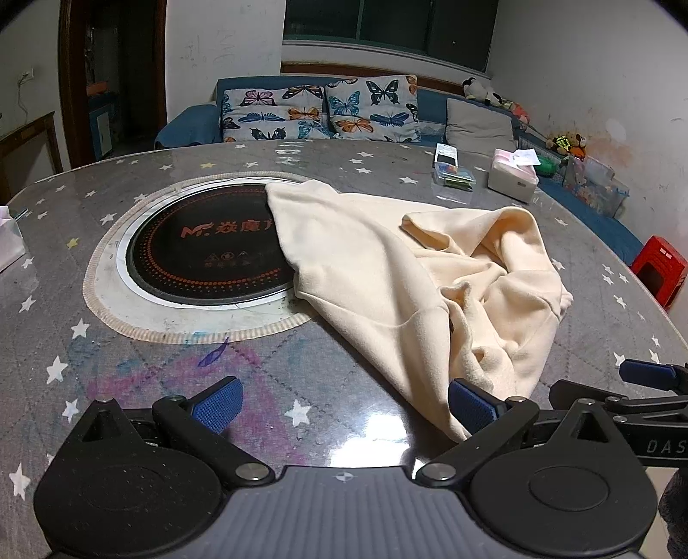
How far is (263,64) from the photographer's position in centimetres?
159.5

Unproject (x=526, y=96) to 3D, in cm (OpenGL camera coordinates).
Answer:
(158.8, 181.1, -204.4)

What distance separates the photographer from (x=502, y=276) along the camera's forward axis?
0.239m

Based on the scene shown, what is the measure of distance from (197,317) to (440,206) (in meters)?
0.308

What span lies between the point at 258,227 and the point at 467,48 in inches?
131.20

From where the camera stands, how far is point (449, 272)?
262 millimetres

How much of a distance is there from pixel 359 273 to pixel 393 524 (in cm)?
20.7

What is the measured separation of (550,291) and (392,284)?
0.419 ft

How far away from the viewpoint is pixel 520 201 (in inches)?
19.14

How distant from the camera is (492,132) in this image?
194.5 cm

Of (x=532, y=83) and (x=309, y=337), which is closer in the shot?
(x=309, y=337)

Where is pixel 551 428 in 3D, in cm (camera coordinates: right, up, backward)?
(6.5, -4.0, -8.0)

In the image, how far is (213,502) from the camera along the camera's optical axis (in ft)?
0.153

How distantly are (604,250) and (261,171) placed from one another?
1.912 ft

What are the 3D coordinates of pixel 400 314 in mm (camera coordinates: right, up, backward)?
(38, -9, -218)

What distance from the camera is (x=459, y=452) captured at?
0.067 meters

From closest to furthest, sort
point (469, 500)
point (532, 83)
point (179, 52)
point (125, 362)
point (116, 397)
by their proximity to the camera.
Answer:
point (469, 500) < point (116, 397) < point (125, 362) < point (179, 52) < point (532, 83)

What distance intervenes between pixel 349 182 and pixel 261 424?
35.8cm

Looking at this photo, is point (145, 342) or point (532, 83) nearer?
point (145, 342)

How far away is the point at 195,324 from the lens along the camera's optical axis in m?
0.220

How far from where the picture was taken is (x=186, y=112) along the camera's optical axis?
1.361 meters

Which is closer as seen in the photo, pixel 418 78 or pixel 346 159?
pixel 346 159

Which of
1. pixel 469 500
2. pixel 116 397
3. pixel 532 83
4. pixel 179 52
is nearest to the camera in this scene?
pixel 469 500
